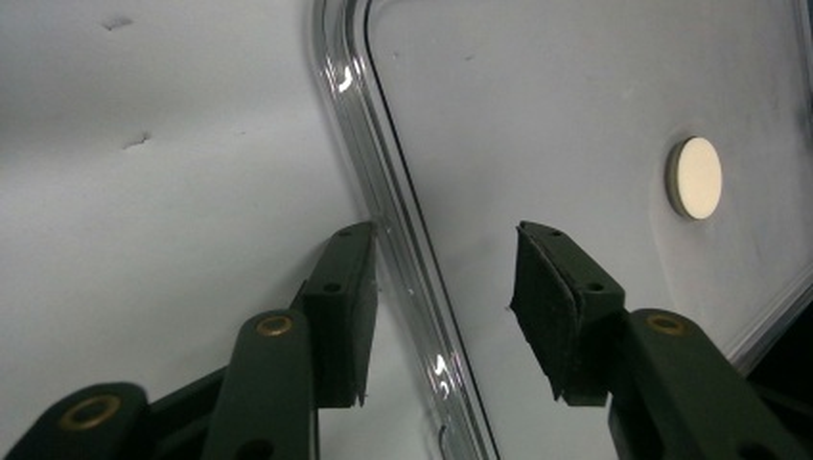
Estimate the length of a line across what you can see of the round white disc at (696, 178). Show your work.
Real size ~ 3.4 cm
Edges: (696, 138), (696, 217)
Size in the image = 217 - 138 = 79 px
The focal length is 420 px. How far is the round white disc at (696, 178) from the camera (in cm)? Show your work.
Depth = focal length * real size / size in the image = 420 * 3.4 / 79 = 18.1 cm
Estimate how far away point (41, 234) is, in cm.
7.5
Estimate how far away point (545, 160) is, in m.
0.140
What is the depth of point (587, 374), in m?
0.072
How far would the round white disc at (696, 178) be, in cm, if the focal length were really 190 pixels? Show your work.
Depth = focal length * real size / size in the image = 190 * 3.4 / 79 = 8.2 cm
